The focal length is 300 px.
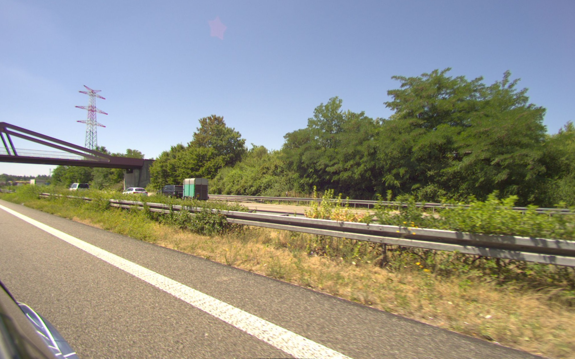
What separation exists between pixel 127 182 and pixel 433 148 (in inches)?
2502

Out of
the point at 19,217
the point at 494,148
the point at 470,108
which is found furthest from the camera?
the point at 470,108

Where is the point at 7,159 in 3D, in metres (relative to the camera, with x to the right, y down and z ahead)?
(-45.40, -2.97, 49.24)

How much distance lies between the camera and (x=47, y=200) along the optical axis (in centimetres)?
2241

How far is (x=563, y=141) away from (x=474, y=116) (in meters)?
5.80

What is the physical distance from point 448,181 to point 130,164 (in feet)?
198

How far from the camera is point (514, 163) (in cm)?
2056

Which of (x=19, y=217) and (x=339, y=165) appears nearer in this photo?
(x=19, y=217)

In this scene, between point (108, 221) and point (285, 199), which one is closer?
point (108, 221)

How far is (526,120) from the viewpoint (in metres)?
21.2

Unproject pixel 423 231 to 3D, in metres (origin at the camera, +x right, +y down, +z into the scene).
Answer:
(2.10, 0.76, 4.46)

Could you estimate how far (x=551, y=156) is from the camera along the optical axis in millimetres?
22063

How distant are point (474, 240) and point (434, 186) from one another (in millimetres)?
21727

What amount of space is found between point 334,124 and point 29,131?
5237 cm

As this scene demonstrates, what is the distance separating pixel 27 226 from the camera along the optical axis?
415 inches

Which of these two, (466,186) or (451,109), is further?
(451,109)

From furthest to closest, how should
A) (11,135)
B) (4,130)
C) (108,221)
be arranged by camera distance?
(11,135), (4,130), (108,221)

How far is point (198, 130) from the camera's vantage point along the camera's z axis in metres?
58.0

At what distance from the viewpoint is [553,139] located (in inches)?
845

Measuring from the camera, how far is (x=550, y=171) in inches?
856

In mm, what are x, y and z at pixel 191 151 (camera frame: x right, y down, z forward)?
(-16450, -4668, 53556)

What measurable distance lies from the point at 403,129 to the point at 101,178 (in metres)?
79.3

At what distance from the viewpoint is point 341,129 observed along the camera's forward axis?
32399mm
